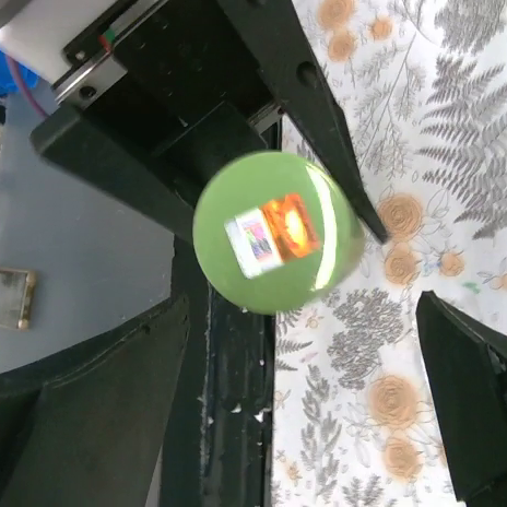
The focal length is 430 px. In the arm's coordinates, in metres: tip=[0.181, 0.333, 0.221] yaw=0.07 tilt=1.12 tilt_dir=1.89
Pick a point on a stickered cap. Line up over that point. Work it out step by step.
Stickered cap: at (275, 232)
Where the gripper would land: (303, 304)
Offset right in the image ≈ 0.002 m
Offset up in the image ≈ 0.020 m
Image right, in the arm's axes = (cos(yaw), sin(yaw)) = (cos(0.07), sin(0.07)) = (0.998, 0.070)
Image up, in the arm's axes = (-sin(yaw), cos(yaw)) = (-0.070, 0.998)
Move = offset right * image right + offset up * image up = 0.002 * (0.998, 0.070) + 0.020 * (-0.070, 0.998) = (0.001, 0.020) m
New position = tip + move = (0.181, 0.333) + (0.001, 0.020) = (0.182, 0.353) m
Distance to move = sqrt(0.001^2 + 0.020^2) = 0.02002 m
Lined up before the move (within 0.02 m)? 0.02002 >= 0.02, so no
